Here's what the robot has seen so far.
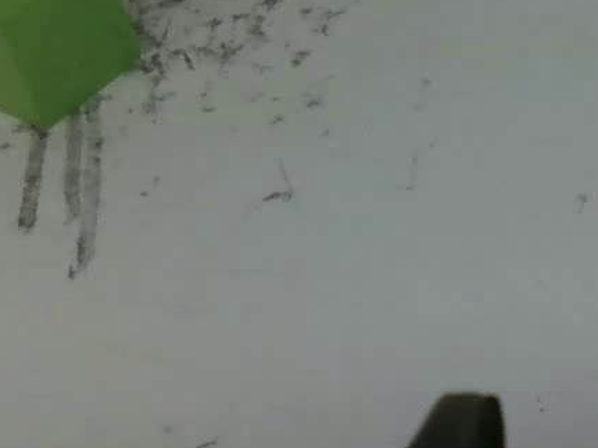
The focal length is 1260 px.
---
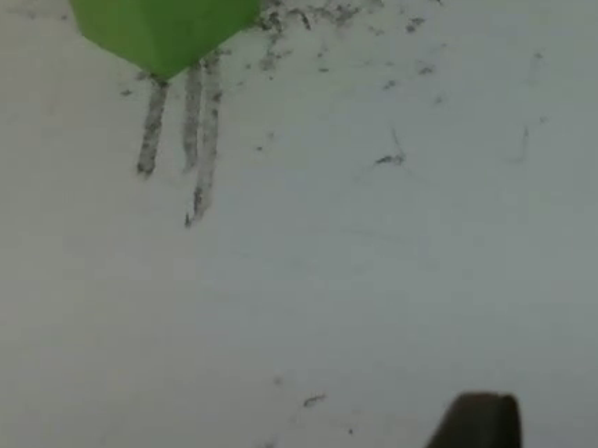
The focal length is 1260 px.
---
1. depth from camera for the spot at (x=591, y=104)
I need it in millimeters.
312 mm
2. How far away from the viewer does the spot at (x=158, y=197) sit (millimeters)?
315 mm
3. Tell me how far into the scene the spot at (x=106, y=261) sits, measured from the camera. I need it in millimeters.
303 mm
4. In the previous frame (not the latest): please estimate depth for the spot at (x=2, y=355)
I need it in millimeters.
294 mm
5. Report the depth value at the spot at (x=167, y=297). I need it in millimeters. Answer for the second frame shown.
292 mm
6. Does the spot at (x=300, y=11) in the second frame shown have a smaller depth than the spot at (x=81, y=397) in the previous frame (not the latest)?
no
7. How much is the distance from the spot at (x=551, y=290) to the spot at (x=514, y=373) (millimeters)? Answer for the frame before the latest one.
24 mm
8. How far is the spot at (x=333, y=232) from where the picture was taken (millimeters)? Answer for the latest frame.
297 mm
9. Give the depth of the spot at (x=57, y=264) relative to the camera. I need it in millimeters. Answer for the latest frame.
305 mm
